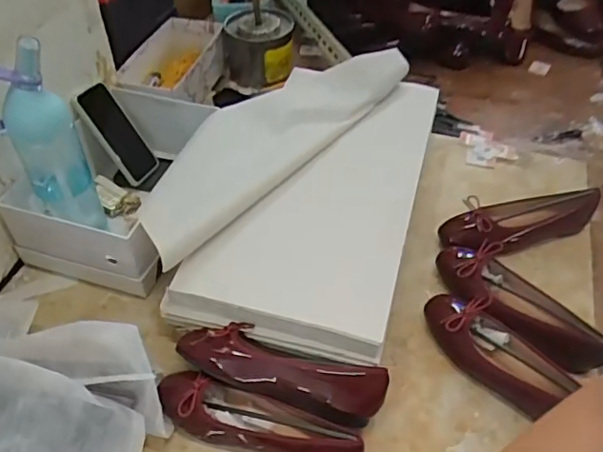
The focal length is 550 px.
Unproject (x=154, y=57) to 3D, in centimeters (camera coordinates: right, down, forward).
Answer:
(-28.1, -32.2, 105.7)

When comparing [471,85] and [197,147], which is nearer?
[197,147]

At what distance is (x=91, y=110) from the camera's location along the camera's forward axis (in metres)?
0.839

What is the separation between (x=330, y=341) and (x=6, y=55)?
1.713 feet

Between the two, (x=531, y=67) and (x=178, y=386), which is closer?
(x=178, y=386)

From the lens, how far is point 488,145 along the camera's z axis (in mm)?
1006

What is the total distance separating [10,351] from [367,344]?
38.8cm

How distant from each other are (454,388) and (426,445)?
0.085 metres

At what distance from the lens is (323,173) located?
0.845 meters

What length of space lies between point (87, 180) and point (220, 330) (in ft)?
0.975

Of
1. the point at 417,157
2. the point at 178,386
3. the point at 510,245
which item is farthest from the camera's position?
the point at 417,157

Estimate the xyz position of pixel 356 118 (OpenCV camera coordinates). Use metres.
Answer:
(0.085, -0.167, 0.863)

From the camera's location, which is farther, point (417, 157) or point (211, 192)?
point (417, 157)

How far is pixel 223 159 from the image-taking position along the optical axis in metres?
0.706

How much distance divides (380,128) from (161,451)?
56.6 centimetres

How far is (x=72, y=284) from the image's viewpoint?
756 mm

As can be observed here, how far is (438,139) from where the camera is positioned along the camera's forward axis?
39.32 inches

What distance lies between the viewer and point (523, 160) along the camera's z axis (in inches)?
38.53

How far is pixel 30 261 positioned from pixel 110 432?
1.101ft

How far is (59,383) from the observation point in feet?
1.809

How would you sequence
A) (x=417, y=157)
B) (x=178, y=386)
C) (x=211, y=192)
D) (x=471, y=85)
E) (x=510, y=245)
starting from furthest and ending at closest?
(x=471, y=85) → (x=417, y=157) → (x=510, y=245) → (x=211, y=192) → (x=178, y=386)

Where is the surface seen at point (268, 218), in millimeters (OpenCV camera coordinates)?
(-49, -11, 798)

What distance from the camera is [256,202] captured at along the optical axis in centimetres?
76.9
